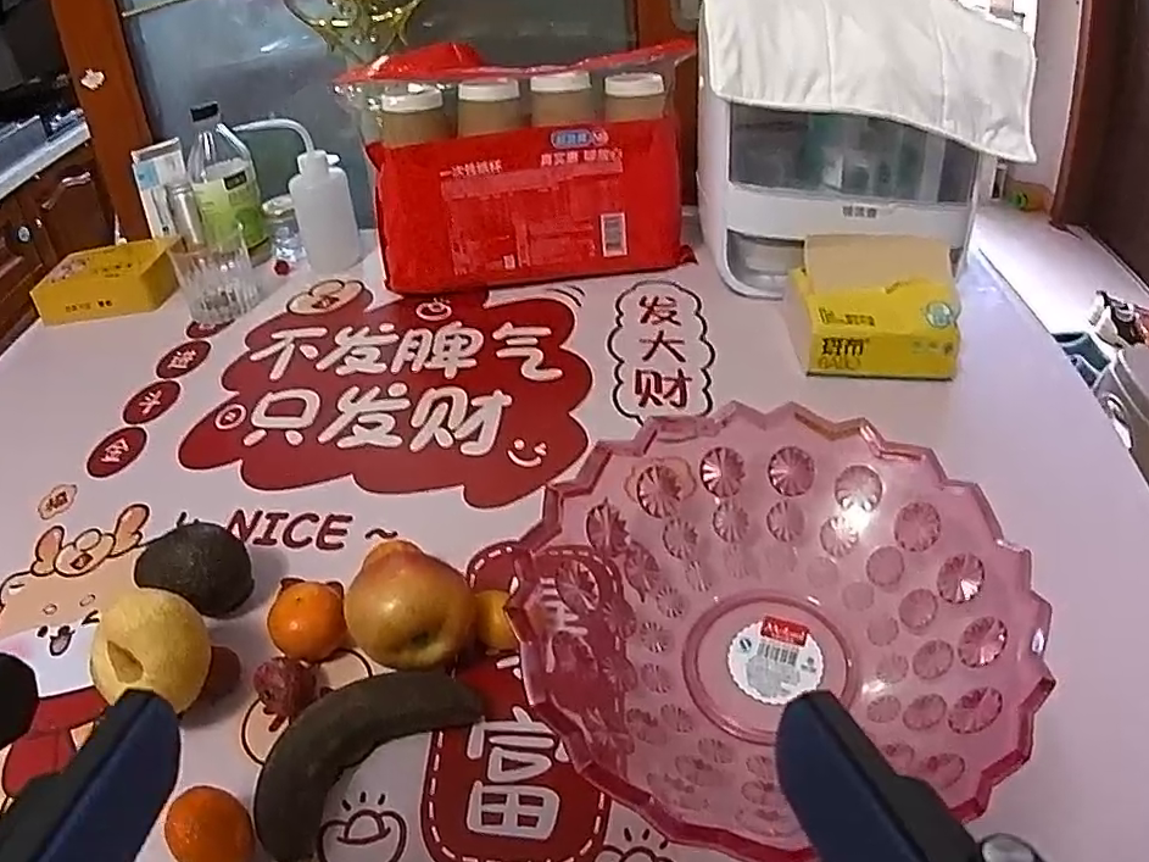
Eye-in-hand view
Operator: If someone pokes the right side of the blackened banana from the camera's perspective, does it slide closer or farther with respect to the dark avocado?
Robot: closer
Operator: Is pulling the dark avocado to the right in the photo a way to move it away from the blackened banana?
Robot: no
Operator: After a horizontal flip (left swapped with right), which half of the image would the cloth at (790,35) be in, left or right?
Robot: left
Operator: Would shoving the cloth at (790,35) leftward bring it closer to the middle of the picture?
Robot: yes
